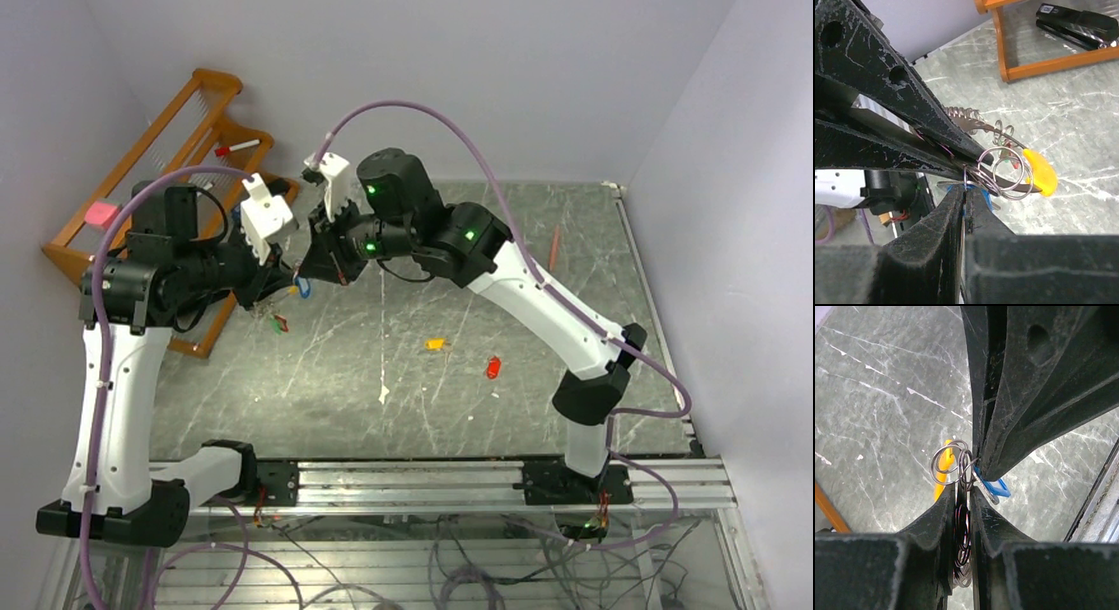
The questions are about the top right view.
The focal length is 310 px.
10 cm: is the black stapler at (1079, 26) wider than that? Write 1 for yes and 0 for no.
0
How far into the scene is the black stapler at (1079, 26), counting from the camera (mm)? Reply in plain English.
Measured from the camera, the black stapler at (1079, 26) is 496 mm away.
